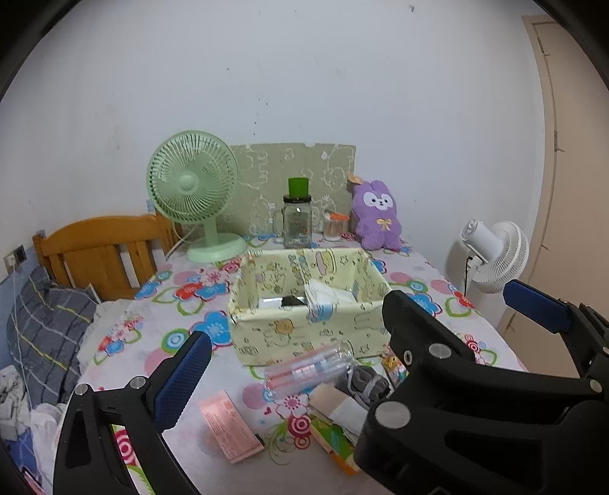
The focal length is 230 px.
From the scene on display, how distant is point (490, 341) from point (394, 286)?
0.230 m

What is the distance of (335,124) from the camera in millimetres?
601

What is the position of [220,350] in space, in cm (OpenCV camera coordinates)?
(-12.4, 12.2, 30.7)

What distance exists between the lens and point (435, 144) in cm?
64.2

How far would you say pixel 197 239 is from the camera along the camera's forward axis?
64.1cm

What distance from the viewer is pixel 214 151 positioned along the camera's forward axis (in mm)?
416

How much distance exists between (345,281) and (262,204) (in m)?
0.415

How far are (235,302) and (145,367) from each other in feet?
0.608

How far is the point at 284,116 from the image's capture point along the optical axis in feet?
1.893

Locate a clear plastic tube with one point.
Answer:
(308, 369)

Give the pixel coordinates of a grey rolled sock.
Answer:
(364, 383)

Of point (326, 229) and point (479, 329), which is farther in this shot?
point (326, 229)

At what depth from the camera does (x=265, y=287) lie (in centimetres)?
39.1

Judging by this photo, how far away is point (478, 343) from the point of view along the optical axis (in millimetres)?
297

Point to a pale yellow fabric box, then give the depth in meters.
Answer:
(305,331), 0.255 meters

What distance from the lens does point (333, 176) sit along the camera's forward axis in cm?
67.6

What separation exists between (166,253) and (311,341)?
64.2 cm

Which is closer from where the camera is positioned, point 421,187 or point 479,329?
point 479,329

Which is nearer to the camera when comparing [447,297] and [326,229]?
[447,297]

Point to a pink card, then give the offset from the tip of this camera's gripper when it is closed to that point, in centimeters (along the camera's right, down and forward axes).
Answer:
(230, 428), offset (-8.0, 13.6, 6.3)

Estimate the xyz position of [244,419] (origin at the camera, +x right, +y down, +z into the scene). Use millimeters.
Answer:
(-69, 171, 214)
